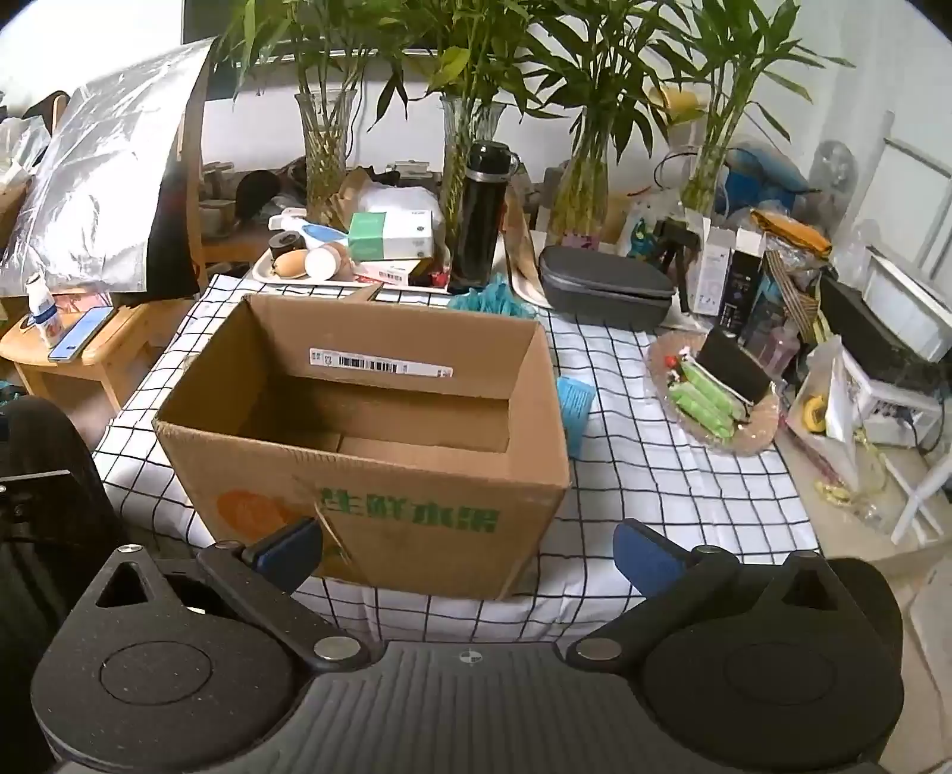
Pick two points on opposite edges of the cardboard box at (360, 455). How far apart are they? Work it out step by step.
Real span ≈ 22.5 cm
Edge pixels: (345, 580), (379, 303)
Span in the image = √((379 − 345)² + (580 − 303)²) = 279 px
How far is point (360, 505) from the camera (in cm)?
26.3
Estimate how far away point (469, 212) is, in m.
0.608
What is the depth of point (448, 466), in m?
0.445
